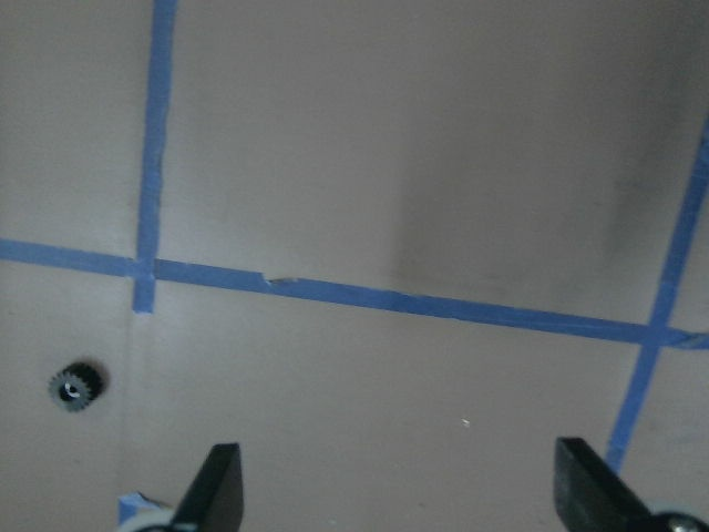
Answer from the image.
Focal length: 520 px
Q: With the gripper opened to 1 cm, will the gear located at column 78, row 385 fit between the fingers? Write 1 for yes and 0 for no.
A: 0
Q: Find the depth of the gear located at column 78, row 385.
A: 24.7 cm
